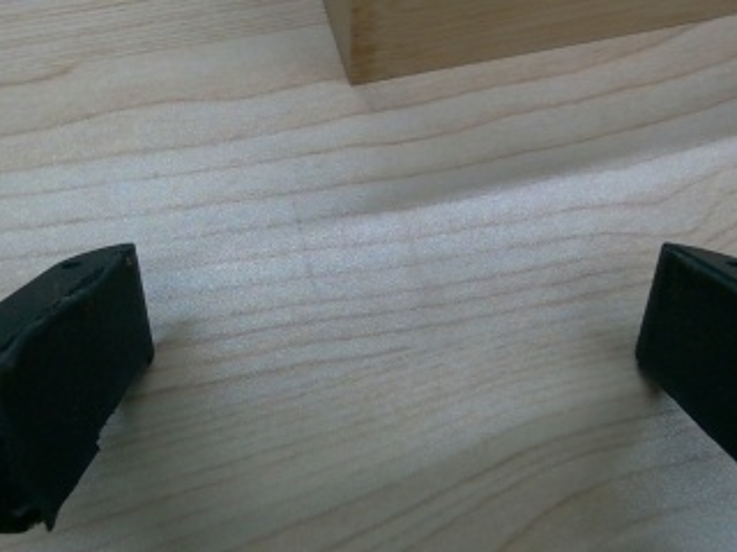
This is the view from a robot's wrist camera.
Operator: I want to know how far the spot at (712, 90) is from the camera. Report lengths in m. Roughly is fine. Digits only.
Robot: 0.12
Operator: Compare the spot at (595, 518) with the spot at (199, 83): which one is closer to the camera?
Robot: spot at (595, 518)
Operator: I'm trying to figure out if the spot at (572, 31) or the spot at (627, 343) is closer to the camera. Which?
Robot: spot at (627, 343)
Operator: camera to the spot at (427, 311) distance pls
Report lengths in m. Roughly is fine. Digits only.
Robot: 0.10
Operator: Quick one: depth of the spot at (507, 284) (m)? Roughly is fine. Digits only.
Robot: 0.10
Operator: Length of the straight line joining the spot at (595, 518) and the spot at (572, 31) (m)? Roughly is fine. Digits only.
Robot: 0.11
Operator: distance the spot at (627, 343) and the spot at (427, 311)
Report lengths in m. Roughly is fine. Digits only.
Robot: 0.04
